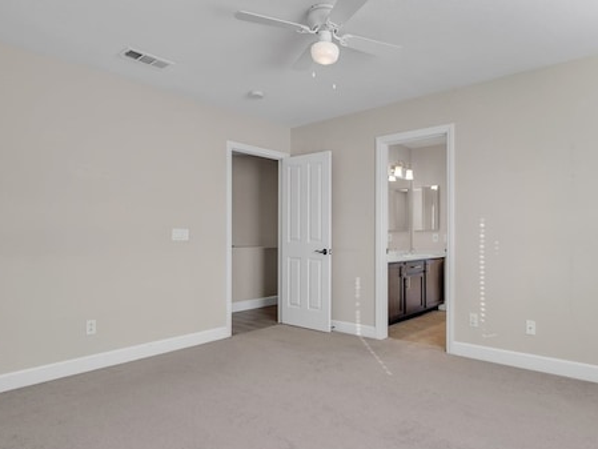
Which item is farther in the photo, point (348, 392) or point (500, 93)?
point (500, 93)

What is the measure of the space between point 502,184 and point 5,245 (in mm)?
3976

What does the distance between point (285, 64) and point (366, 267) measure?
89.2 inches

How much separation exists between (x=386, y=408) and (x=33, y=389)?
2566mm

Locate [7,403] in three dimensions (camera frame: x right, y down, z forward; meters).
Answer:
(-1.94, 1.21, 2.97)

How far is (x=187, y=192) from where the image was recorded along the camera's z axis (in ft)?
14.3

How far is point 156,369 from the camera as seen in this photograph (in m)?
3.58

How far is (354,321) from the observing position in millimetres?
4647

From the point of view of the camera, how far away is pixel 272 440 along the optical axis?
2.26m

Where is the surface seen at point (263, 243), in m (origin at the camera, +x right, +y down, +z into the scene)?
(-0.58, 0.33, 7.17)

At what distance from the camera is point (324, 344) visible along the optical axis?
4.24m

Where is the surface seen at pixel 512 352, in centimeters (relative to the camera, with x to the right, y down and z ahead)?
(186, 112, 338)

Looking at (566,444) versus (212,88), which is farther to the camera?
(212,88)

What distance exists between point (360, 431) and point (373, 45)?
240 cm

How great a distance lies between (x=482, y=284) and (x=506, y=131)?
1.39 meters

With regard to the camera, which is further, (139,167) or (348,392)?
(139,167)

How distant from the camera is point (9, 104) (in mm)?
3350

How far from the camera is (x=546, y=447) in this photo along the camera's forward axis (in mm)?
2024

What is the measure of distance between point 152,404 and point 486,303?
282cm

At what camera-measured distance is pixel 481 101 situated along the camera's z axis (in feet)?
12.1

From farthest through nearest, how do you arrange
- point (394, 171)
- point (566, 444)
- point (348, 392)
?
point (394, 171) > point (348, 392) > point (566, 444)

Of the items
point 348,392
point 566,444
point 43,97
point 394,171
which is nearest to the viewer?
point 566,444

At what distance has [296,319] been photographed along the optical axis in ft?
16.8
